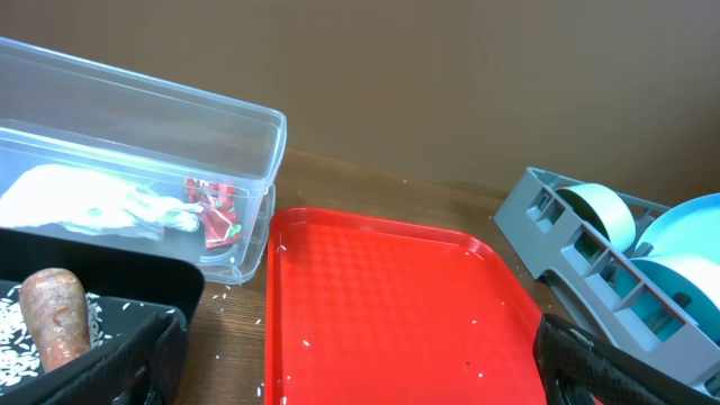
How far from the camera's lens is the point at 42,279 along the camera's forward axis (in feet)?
0.762

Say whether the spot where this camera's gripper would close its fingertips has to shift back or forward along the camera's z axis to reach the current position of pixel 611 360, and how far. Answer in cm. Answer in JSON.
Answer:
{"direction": "back", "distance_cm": 2.8}

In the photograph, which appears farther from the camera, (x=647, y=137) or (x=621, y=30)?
(x=647, y=137)

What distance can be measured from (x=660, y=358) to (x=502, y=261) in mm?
180

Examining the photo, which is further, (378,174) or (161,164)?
(378,174)

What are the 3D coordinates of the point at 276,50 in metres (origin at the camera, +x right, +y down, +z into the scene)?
(-0.122, -0.223, 0.526)

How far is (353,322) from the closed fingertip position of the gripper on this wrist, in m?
0.243

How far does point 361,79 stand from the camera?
561 mm

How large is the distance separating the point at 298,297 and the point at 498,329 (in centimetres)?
21.1

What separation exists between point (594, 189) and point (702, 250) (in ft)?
0.509

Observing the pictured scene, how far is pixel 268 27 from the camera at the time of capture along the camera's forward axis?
20.02 inches

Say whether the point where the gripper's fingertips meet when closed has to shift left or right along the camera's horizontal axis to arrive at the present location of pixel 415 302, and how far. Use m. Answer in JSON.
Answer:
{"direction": "right", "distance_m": 0.057}

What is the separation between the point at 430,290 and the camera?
1.305ft

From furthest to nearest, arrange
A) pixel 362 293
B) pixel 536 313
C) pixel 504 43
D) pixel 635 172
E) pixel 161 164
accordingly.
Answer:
pixel 635 172 > pixel 504 43 > pixel 536 313 > pixel 362 293 > pixel 161 164

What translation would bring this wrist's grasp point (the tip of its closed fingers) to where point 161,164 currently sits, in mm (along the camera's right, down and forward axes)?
(-141, -62, 163)

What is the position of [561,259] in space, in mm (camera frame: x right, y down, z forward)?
(253, 69, 456)

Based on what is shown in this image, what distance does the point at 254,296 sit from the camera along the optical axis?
0.320 m

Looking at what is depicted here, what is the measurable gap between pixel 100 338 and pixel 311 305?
156mm

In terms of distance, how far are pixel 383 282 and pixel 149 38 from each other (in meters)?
0.459

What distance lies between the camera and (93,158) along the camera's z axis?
250 millimetres

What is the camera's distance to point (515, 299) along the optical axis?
0.427 meters

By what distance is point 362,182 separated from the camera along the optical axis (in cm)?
57.9

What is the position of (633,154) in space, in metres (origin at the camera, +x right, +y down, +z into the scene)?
(0.521, -0.094, 0.689)

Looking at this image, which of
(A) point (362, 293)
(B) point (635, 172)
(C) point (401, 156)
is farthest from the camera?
(B) point (635, 172)

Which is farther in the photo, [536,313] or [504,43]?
[504,43]

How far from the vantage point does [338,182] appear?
21.76 inches

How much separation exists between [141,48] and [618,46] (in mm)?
721
